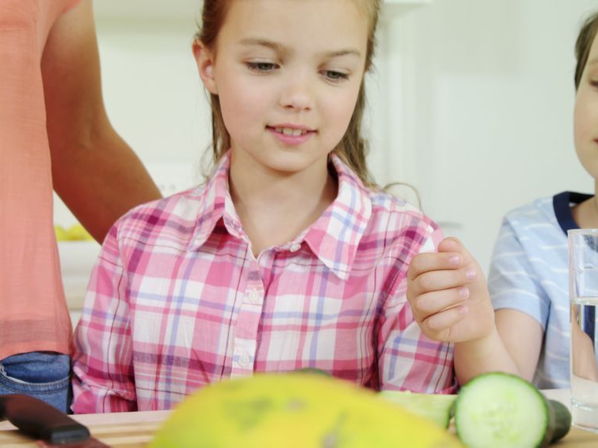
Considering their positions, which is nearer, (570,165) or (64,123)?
(64,123)

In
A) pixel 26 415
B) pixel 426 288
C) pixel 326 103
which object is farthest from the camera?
pixel 326 103

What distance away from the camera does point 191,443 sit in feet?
1.16

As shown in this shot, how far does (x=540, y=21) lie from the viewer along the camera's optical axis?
9.16ft

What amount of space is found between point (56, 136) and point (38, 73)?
0.77 ft

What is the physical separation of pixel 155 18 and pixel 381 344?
66.8 inches

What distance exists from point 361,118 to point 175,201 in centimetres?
33

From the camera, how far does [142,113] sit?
259 cm

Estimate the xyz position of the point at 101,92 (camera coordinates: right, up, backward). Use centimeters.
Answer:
(-30, 20, -136)

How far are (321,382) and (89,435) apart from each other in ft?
0.82

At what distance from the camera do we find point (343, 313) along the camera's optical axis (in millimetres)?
1108

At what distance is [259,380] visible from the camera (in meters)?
0.39

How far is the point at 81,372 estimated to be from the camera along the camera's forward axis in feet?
3.80

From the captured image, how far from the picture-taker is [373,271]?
3.68 ft

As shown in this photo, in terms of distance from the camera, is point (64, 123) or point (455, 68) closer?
point (64, 123)

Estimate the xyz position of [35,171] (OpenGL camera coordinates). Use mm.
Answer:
(-339, 67, -1138)

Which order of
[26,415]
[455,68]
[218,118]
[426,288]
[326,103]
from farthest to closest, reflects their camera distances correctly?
[455,68], [218,118], [326,103], [426,288], [26,415]

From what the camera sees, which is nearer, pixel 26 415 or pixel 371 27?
pixel 26 415

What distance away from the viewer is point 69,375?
117 centimetres

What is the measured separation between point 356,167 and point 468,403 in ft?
2.55

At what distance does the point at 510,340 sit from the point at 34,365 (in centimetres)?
63

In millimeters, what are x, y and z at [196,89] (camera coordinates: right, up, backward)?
(-303, 398, -2595)

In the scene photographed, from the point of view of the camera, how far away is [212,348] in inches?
44.4
